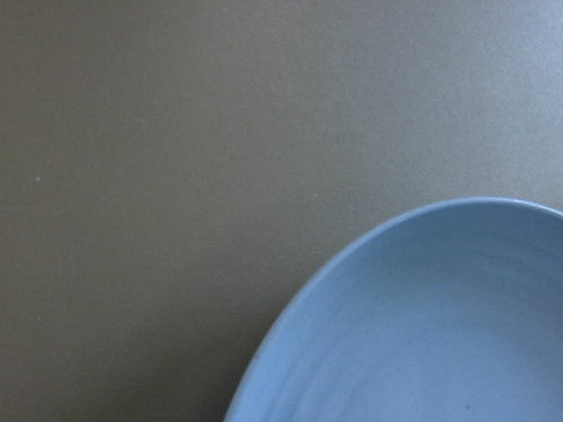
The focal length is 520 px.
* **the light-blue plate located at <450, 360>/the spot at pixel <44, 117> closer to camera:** the spot at pixel <44, 117>
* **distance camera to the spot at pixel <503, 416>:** 19.6 centimeters
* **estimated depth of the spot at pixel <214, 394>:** 16.7 centimeters
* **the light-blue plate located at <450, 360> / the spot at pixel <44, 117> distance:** 16.3 centimeters
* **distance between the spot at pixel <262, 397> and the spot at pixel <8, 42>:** 13.7 centimeters
